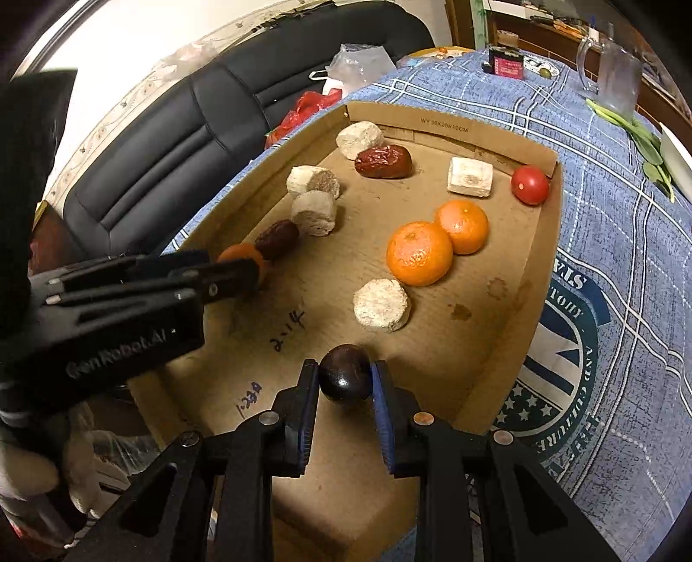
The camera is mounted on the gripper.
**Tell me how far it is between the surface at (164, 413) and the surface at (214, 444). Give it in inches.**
About 3.7 inches apart.

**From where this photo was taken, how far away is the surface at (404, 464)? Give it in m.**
That's 0.063 meters.

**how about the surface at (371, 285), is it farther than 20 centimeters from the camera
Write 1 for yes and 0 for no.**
0

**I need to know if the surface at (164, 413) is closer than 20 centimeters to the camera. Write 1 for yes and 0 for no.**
1

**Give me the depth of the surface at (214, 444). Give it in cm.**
Somewhere near 6.7 centimeters.

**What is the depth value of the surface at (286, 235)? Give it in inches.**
The depth is 6.6 inches.

